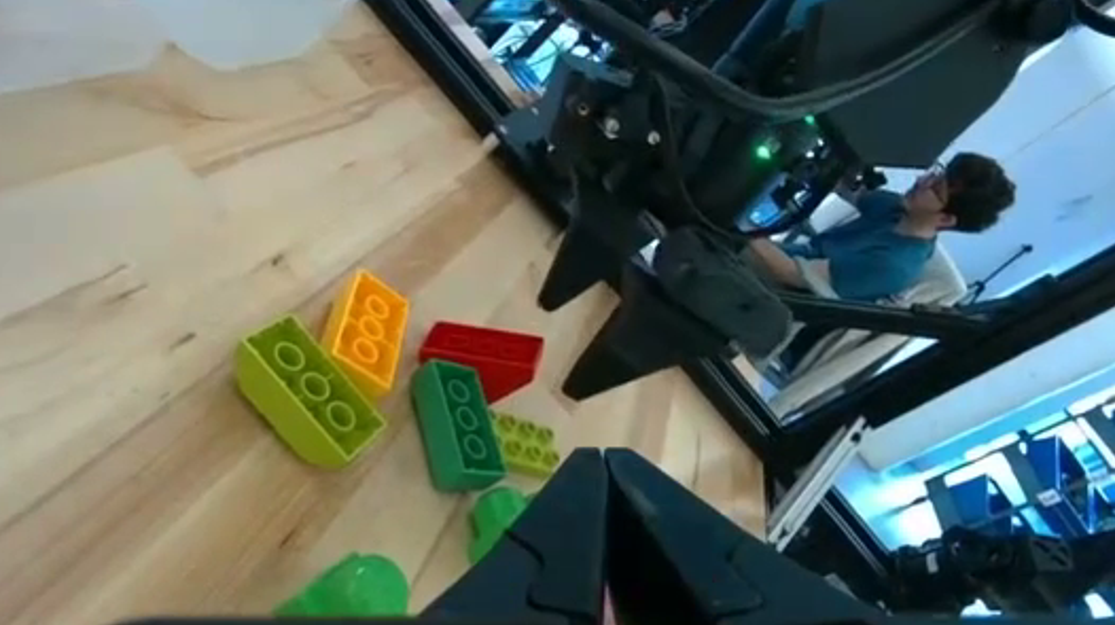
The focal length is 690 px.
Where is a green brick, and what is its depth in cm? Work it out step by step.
Position in the image: (454, 431)
Edges: (440, 360), (472, 490)
Apparent size = √((472 - 440)² + (490 - 360)²) = 134 px
Physical size ≈ 6.9 cm
Distance from the camera = focal length × physical size / apparent size = 690 × 6.9 / 134 = 35.5 cm
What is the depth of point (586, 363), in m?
0.311
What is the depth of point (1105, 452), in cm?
390.5
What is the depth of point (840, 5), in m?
0.203
